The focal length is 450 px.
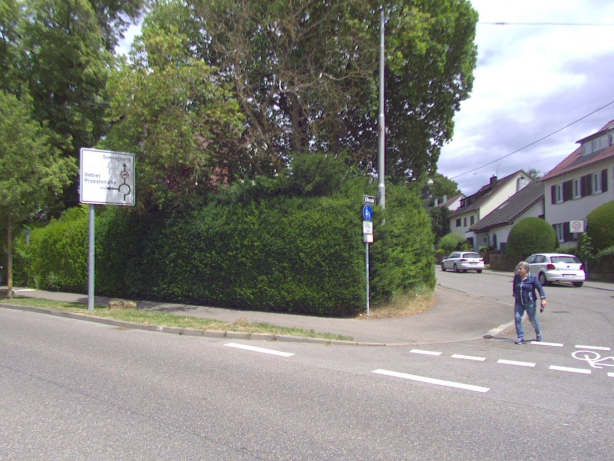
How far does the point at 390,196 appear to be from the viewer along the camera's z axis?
15.0 meters

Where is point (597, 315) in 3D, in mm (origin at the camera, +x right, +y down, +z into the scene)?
(7104, 2036, 11766)

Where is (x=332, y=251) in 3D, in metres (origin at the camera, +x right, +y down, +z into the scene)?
(0.64, 0.52, 11.81)

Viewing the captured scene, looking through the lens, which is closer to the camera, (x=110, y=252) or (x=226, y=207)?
(x=226, y=207)

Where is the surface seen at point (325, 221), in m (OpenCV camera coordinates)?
(0.46, -0.23, 12.07)

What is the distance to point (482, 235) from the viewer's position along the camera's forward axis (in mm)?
53747

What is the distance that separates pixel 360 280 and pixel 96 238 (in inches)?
494

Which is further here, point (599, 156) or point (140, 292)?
point (599, 156)

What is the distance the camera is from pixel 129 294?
1693 cm

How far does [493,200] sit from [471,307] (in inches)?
1989

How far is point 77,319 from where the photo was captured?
11.7m

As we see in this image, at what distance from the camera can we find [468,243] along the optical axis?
52627mm

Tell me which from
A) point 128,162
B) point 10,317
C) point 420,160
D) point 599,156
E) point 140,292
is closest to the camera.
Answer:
point 10,317

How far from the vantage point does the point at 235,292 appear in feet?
44.7

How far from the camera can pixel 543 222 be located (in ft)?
104

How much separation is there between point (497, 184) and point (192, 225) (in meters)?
55.1

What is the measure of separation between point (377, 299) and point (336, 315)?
1.22 metres

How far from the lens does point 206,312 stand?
502 inches

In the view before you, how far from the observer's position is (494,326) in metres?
10.0

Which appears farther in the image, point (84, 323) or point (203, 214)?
point (203, 214)

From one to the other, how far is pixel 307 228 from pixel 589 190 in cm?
2707

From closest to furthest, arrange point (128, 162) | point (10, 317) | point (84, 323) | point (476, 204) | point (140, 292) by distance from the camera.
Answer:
1. point (84, 323)
2. point (10, 317)
3. point (128, 162)
4. point (140, 292)
5. point (476, 204)

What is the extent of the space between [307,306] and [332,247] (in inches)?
69.6
